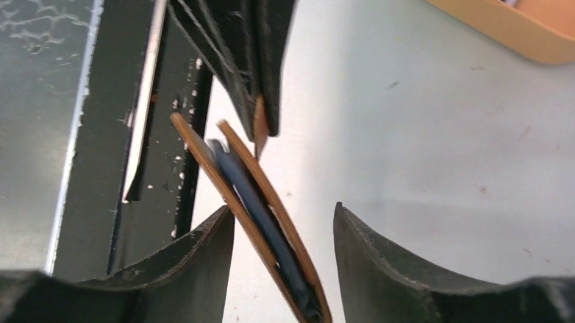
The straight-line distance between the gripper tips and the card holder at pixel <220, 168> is 47 mm.
